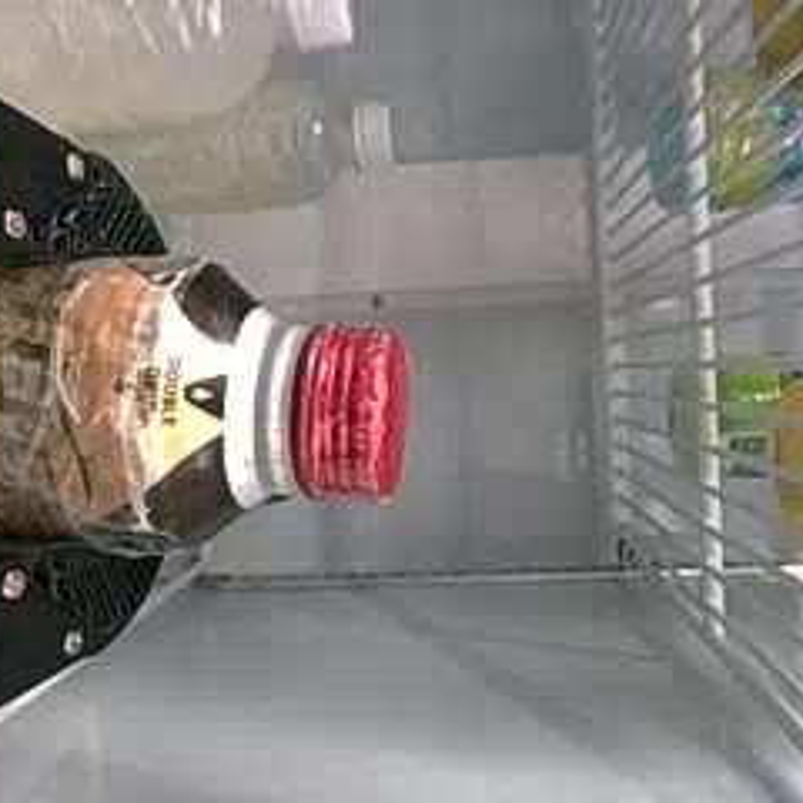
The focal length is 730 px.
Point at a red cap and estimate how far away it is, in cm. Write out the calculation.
Position in the image: (356, 413)
Edge pixels: (347, 326), (347, 496)
Size in the image = 496 − 326 = 170 px
Real size ≈ 3.5 cm
Distance = focal length × real size / size in the image = 730 × 3.5 / 170 = 15.0 cm
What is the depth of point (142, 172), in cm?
32.9
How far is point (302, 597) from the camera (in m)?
0.446
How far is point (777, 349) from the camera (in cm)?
48.5
